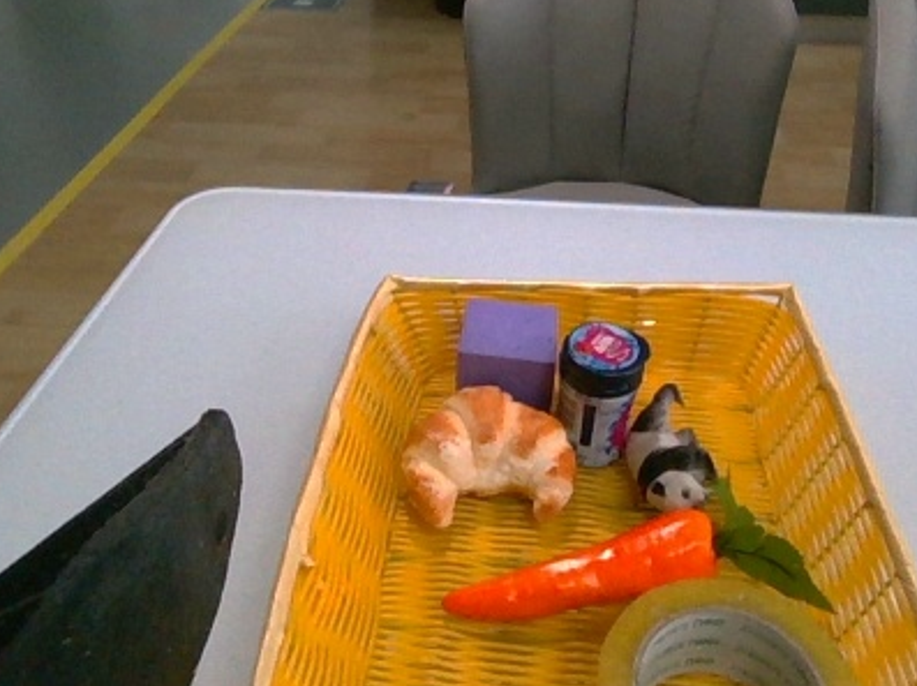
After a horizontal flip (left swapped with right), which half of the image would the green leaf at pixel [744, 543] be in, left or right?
Left.
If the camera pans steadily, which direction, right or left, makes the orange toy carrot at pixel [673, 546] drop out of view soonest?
Left.
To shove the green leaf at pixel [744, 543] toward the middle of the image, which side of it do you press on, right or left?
Right.
